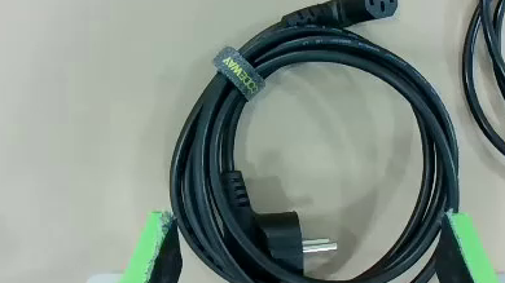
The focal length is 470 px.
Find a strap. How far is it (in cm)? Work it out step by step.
Location: (235, 74)
Endpoints: (219, 52), (258, 91)
Apparent span = √((258 − 219)² + (91 − 52)²) = 55 px
Real span ≈ 2.8 cm
Depth = focal length × real span ÷ apparent span = 470 × 2.8 ÷ 55 = 23.9 cm
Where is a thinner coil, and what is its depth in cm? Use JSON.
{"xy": [481, 49], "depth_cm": 28.5}
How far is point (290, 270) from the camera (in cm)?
22.0
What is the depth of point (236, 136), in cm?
25.2
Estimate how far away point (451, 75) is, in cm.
27.9
